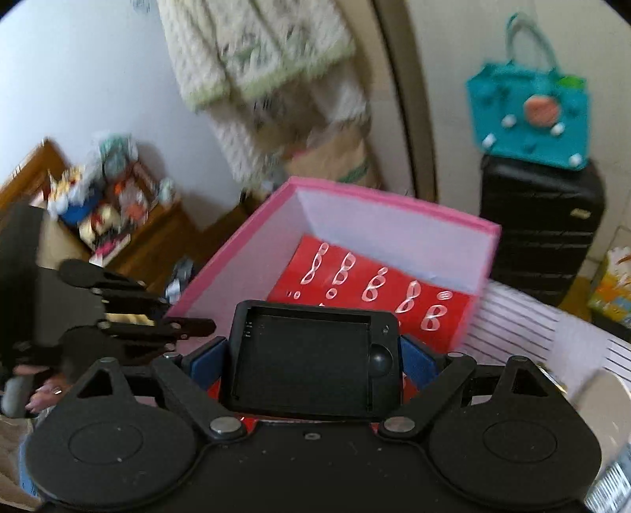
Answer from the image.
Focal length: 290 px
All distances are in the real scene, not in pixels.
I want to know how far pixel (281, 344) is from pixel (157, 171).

140.1 centimetres

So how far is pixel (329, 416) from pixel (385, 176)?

130.5 centimetres

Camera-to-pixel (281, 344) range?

12.5 centimetres

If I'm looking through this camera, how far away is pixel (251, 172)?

92.7 centimetres

